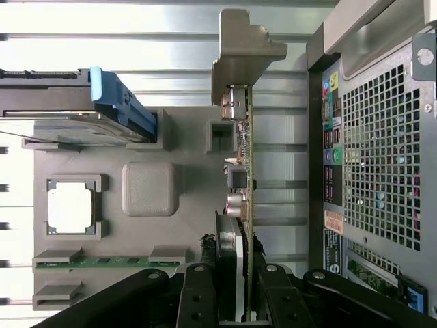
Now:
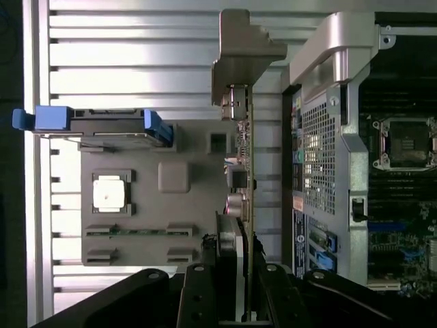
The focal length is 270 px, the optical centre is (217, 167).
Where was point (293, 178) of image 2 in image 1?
[324, 186]
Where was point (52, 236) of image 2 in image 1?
out of view
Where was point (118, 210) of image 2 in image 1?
[83, 231]
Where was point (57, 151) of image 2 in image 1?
[5, 149]
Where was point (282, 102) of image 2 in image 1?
[308, 82]
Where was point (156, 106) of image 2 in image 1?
[139, 90]
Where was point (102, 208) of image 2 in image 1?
[61, 228]
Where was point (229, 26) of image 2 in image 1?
moved
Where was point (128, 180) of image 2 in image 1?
[96, 189]
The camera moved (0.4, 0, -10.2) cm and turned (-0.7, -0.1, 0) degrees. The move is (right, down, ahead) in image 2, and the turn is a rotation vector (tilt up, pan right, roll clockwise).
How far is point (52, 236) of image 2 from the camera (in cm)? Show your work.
In image 1: out of view, so can't triangulate
Estimated depth: about 38.7 cm
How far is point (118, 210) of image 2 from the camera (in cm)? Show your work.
In image 1: (83, 231)
Lens distortion: small
Corrected for the turn = (83, 231) rotated by (0.7, 0.1, 0) degrees = (84, 227)
Shift in x = 84 - 118 = -34 px
Pixels from centre = 84 - 217 = -133 px
Depth = (focal length * move right - pixels from centre * move ahead) / shift = (270 * 0.4 - (-133) * (-10.2)) / (-34) = (108 - 1356.6) / (-34) = -1248.6 / (-34) = 36.7 cm
